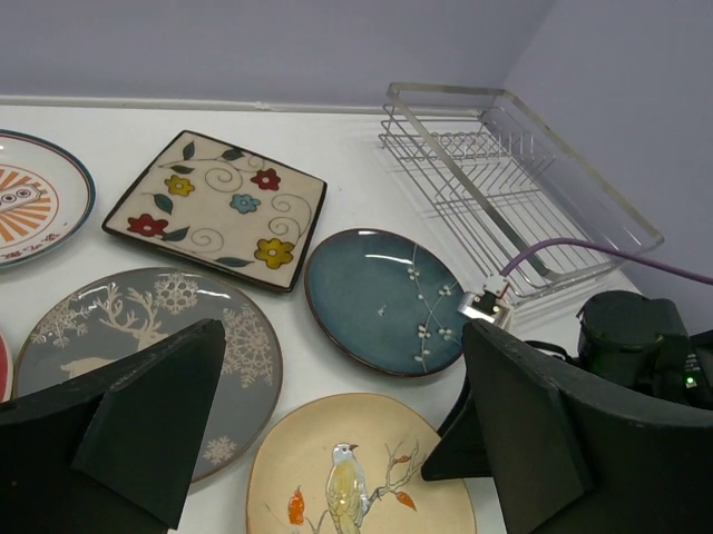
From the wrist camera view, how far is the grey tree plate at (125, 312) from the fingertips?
Approx. 0.337 meters.
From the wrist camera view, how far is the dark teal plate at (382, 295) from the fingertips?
Approx. 0.389 meters.
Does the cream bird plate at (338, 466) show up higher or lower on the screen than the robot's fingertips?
Lower.
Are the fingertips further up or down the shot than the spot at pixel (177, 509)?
Up.
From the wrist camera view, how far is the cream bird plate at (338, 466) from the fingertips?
Approx. 0.295 meters.
